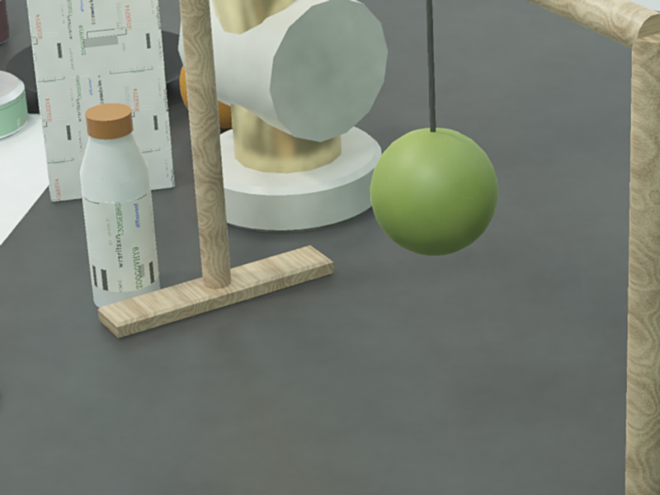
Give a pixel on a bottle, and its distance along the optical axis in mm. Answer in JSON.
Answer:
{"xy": [117, 208], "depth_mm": 1342}

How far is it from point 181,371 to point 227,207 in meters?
0.208

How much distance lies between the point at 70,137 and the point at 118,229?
18.9cm

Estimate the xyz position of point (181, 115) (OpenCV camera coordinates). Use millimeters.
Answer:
(-119, -106, 1678)

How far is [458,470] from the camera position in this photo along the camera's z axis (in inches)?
46.44

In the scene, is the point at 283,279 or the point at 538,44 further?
the point at 538,44

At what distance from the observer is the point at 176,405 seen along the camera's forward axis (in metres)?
1.261

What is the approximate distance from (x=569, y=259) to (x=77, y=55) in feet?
1.247

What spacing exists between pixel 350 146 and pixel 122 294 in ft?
0.772

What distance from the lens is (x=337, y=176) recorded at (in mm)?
1470

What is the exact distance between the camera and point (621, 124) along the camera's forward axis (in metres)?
1.619

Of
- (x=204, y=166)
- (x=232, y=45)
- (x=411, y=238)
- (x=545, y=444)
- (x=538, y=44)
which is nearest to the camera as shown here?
(x=411, y=238)

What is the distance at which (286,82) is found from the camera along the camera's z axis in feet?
4.656

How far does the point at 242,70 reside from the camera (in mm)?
1434

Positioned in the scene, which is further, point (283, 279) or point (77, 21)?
point (77, 21)

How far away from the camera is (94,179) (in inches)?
52.62

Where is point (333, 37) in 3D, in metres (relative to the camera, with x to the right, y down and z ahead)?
(0.003, -0.144, 1.432)

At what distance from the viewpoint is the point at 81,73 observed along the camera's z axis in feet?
4.914
